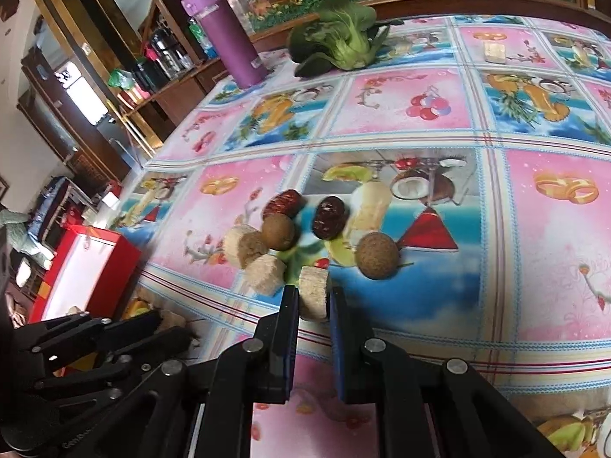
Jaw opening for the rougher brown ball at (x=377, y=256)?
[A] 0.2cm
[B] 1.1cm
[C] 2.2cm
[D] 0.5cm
[C] 2.2cm
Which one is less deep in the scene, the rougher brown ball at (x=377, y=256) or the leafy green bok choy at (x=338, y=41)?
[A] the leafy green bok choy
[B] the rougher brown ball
[B] the rougher brown ball
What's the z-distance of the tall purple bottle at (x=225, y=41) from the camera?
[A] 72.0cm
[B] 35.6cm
[B] 35.6cm
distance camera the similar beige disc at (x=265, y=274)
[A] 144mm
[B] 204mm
[A] 144mm
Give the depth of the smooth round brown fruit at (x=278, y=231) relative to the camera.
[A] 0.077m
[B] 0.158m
[B] 0.158m
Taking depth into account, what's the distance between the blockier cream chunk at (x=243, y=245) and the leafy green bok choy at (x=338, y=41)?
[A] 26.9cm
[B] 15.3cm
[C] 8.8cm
[A] 26.9cm
